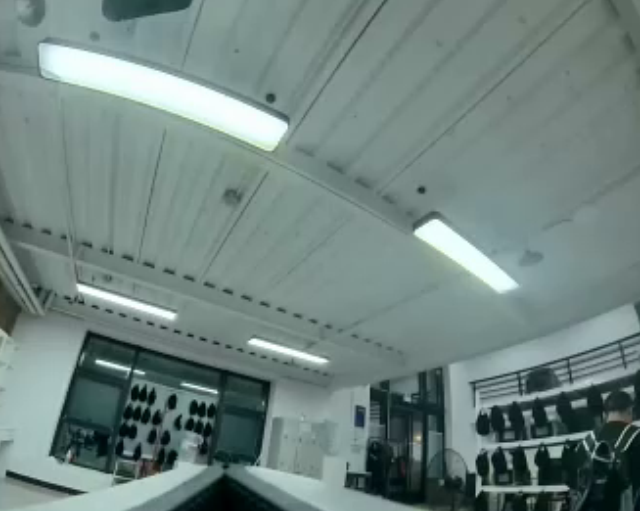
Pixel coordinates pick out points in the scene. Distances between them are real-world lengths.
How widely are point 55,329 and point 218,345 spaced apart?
2.796 meters

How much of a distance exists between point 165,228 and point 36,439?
3.692m

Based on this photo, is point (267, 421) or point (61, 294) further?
point (267, 421)

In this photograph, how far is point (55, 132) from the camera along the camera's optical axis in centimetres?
152.8

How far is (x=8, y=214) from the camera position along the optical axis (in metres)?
1.992

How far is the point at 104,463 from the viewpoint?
9.353 ft

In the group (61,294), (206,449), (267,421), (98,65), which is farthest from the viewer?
(267,421)

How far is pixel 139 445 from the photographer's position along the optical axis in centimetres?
335.3

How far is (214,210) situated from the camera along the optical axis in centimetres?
228.1

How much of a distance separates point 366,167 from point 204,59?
3.804 ft

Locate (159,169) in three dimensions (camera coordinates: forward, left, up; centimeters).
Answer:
(192.8, 110.4, 67.2)

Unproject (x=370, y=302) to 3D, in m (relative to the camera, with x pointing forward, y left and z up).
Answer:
(3.387, -0.578, -0.511)

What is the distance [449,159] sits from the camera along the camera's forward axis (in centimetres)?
196.4

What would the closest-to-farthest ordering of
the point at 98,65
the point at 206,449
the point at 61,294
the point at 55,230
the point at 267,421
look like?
1. the point at 98,65
2. the point at 55,230
3. the point at 61,294
4. the point at 206,449
5. the point at 267,421

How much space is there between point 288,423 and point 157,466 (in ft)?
7.593

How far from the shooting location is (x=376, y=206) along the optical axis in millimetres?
2070

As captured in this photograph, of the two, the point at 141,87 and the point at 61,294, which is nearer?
the point at 141,87

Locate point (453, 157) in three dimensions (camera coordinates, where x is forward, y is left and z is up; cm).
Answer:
(194.9, -85.8, 63.0)

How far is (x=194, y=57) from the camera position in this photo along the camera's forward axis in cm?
139.4

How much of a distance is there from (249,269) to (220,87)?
1936 millimetres

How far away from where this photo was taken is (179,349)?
14.622 feet

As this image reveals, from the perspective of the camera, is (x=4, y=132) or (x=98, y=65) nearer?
(x=98, y=65)

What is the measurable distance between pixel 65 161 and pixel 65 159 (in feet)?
0.067
